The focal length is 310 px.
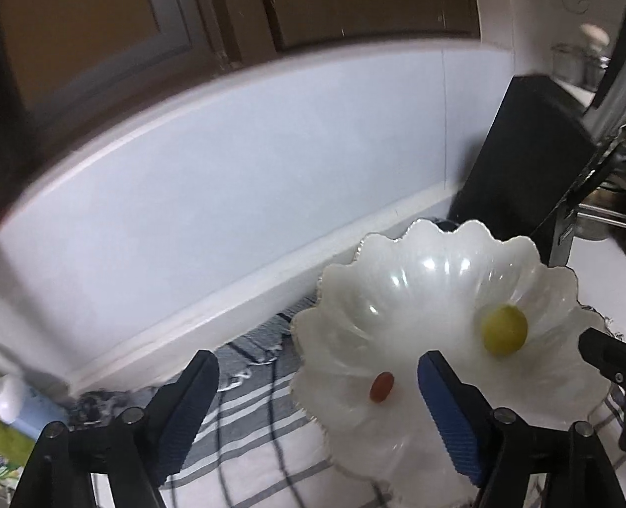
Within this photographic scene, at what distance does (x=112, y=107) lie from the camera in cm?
26.8

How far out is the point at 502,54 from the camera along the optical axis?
0.319m

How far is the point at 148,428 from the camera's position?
0.207ft

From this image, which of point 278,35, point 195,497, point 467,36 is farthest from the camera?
point 467,36

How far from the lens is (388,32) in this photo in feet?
1.003

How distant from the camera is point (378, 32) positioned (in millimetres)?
301

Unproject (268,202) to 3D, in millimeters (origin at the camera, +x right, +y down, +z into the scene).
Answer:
(-44, -51, 294)

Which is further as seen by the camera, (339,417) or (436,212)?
(436,212)

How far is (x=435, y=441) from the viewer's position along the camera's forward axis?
20.4 centimetres

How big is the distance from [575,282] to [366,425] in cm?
24.2

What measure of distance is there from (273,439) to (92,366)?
9.28 inches

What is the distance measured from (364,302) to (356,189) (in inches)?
4.96

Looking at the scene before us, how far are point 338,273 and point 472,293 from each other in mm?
150

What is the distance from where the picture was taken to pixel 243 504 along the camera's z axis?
0.196 metres

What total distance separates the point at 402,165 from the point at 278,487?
14.50 inches

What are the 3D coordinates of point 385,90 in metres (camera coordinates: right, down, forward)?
(0.074, -0.173, 0.282)

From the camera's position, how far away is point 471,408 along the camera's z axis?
0.070 meters

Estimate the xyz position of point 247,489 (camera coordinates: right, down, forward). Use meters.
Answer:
(-0.060, 0.207, 0.207)

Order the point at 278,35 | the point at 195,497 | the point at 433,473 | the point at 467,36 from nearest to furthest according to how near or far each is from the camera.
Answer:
the point at 433,473
the point at 195,497
the point at 278,35
the point at 467,36

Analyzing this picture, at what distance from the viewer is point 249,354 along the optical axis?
0.314 meters

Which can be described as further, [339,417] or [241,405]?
[241,405]

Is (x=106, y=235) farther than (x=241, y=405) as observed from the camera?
No

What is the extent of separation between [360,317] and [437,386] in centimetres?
21.0
